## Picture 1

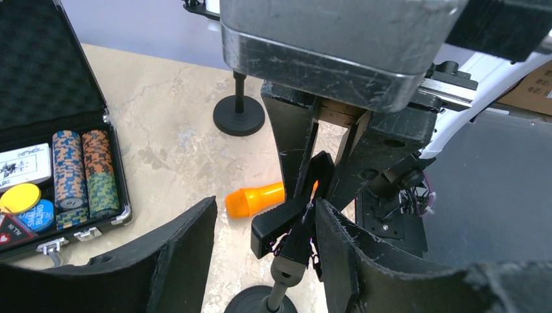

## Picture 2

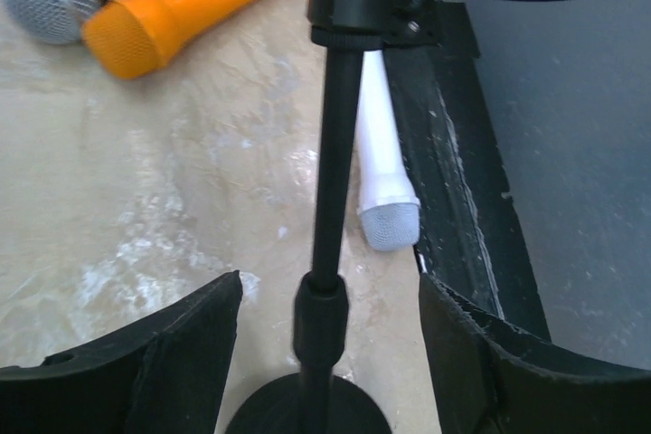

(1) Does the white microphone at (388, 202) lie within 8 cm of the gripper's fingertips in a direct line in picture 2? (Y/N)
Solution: N
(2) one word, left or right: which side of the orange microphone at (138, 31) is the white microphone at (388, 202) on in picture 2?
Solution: right
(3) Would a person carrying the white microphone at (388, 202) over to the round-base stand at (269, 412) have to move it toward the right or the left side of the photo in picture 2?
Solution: left
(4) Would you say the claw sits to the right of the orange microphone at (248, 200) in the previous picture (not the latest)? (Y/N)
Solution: Y
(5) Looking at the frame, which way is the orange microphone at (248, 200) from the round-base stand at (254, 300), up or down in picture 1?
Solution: up
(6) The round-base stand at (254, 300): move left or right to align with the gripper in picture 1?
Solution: right
